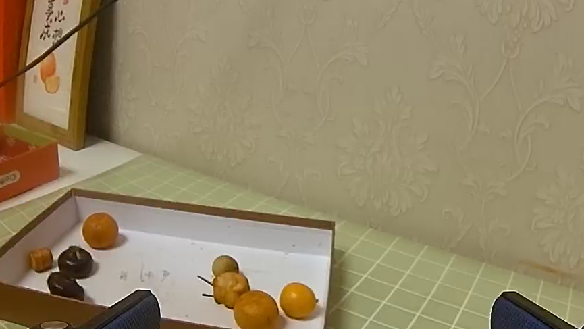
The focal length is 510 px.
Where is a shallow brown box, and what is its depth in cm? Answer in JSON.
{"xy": [167, 242], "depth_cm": 56.8}
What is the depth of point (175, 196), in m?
0.680
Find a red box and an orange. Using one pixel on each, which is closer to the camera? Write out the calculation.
Red box: pixel (25, 159), depth ≈ 63.5 cm
Orange: pixel (254, 312), depth ≈ 42.4 cm
Depths: 42.4 < 63.5
Closer to the camera: orange
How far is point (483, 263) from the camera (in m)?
0.590
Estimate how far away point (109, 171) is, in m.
0.733
